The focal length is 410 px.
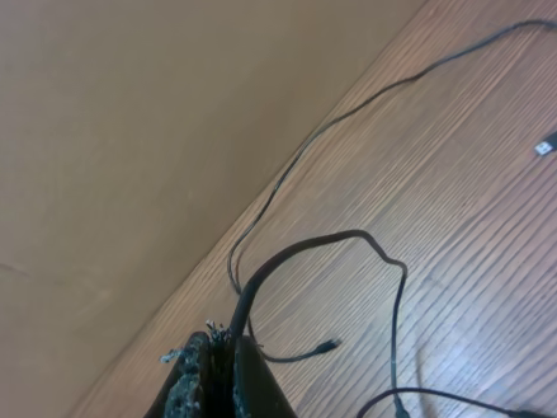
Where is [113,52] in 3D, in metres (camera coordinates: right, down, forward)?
(-0.166, -0.157, 0.394)

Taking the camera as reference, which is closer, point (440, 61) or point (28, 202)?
point (28, 202)

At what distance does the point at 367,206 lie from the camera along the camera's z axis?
0.561 m

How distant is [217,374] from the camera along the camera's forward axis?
7.4cm

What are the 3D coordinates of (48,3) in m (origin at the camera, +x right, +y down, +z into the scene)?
(-0.200, -0.180, 0.334)

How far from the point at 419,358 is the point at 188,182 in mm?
350

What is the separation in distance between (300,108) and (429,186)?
206 millimetres

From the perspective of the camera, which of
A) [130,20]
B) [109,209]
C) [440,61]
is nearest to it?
[130,20]

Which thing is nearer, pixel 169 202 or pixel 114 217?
pixel 114 217

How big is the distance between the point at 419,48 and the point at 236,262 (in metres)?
0.408

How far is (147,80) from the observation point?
43.3 cm

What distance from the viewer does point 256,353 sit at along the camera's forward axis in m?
0.082

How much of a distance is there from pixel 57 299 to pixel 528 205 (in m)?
0.580

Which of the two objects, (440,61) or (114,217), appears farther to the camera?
(440,61)

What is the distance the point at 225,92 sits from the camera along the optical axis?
50.7 cm

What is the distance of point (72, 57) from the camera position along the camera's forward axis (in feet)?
1.219

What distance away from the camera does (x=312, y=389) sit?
508 mm

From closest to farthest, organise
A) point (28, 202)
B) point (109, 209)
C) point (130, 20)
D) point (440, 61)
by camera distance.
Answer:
point (130, 20) < point (28, 202) < point (109, 209) < point (440, 61)

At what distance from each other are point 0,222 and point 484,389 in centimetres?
53.2

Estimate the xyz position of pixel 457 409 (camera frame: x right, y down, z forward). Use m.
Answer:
(0.179, 0.202, 0.438)

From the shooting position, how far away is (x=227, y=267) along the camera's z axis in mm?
630

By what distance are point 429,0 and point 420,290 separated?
430mm

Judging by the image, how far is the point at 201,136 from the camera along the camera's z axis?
52.1 centimetres
